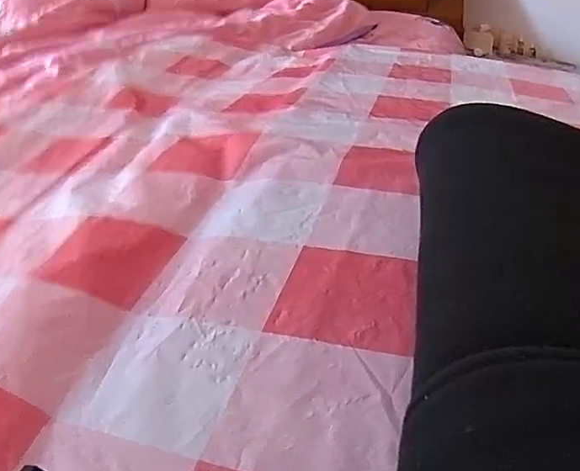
Question: How far is the bed at (188, 293) from me, looking through this camera, in centimeters? Round it. Number only.
Answer: 20

Question: does the point at (227, 161) sit closer to the lens than the point at (417, 92) does
Answer: yes

Question: What is the depth separation between the point at (177, 460) and the point at (102, 13), the farther of the two, in centimeters? Round it. Number only.
Answer: 105

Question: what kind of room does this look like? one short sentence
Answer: It looks like a bedroom.

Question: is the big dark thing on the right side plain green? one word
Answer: Black

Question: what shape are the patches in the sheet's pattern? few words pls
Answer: squares, in a checked grid

